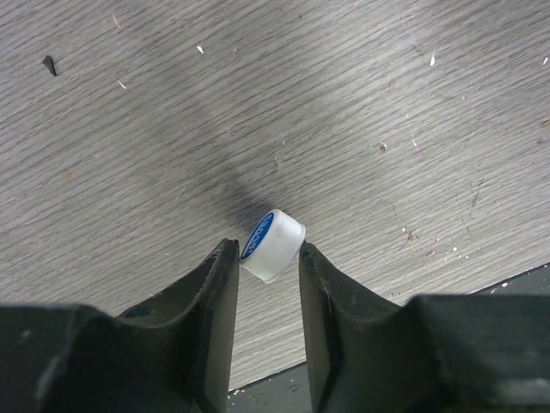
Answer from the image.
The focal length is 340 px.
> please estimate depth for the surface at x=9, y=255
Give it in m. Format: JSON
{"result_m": 0.160}
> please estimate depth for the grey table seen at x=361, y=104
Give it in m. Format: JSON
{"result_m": 0.144}
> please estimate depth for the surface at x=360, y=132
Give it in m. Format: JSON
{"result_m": 0.148}
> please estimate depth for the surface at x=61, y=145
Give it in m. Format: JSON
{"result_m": 0.142}
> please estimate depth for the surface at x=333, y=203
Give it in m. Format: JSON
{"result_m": 0.161}
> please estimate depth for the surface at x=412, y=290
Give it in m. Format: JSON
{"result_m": 0.185}
